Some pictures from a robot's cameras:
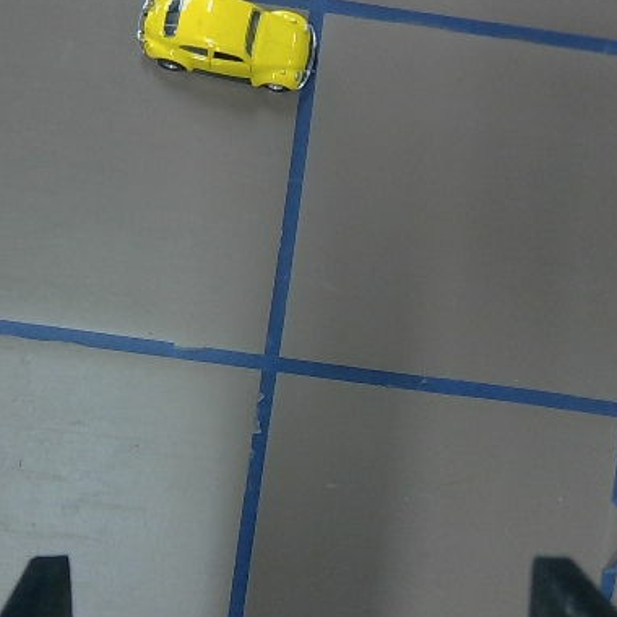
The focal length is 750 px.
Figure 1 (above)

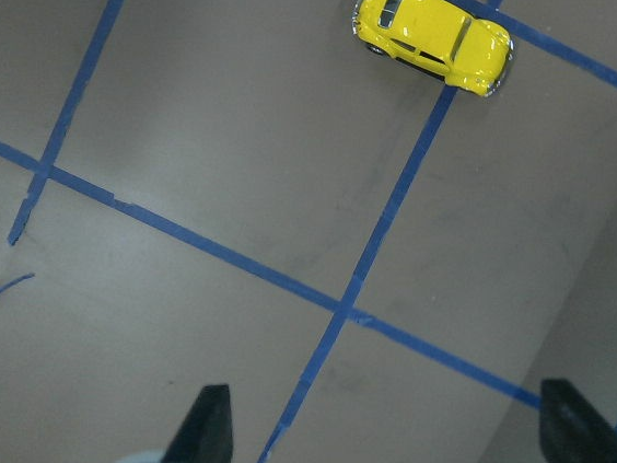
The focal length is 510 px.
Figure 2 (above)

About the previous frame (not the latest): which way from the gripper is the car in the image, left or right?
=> Left
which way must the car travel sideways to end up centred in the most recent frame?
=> Left
